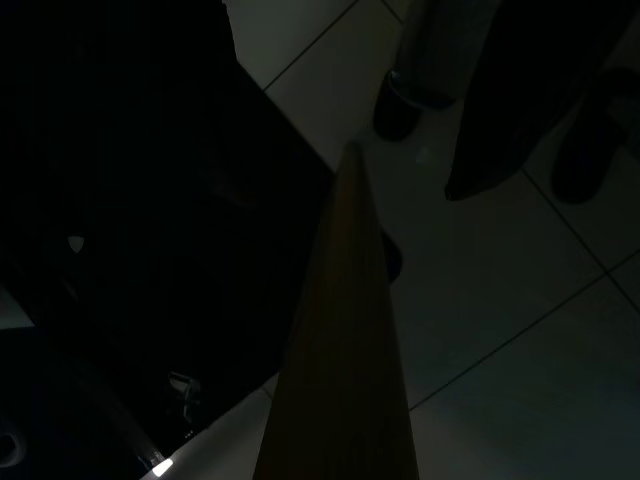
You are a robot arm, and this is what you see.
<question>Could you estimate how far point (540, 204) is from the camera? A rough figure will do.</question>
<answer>Looks like 0.62m.</answer>
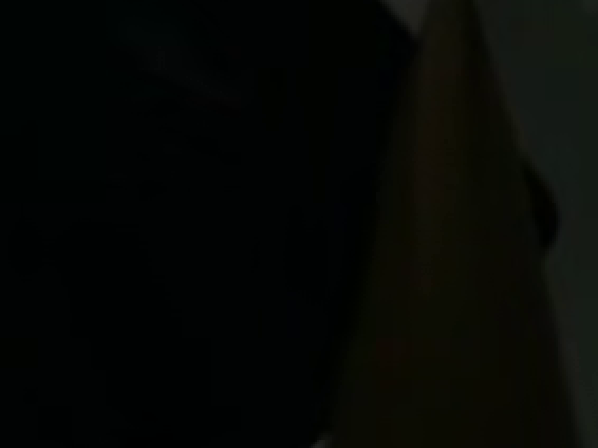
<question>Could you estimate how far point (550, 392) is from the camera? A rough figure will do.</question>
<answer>Looks like 0.11m.</answer>
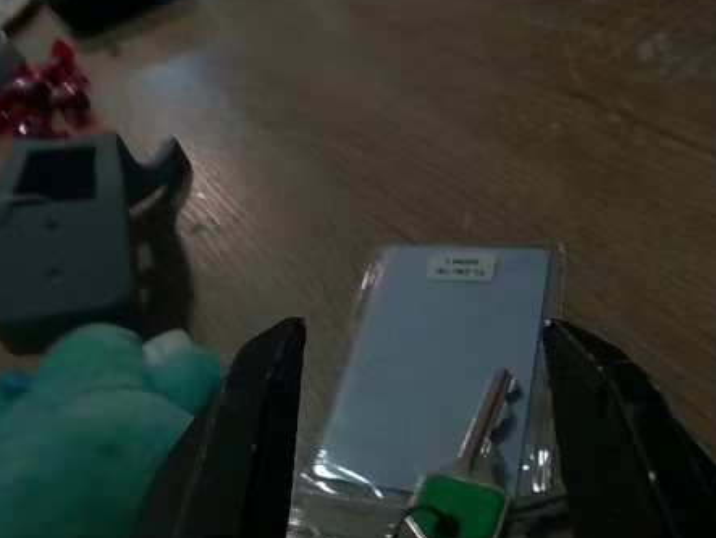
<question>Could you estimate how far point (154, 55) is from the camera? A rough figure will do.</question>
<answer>Looks like 0.42m.</answer>
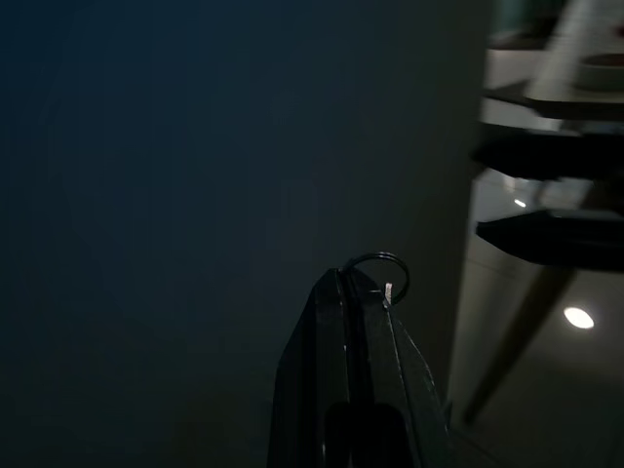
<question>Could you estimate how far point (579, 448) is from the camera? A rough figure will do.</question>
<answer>Looks like 0.80m.</answer>
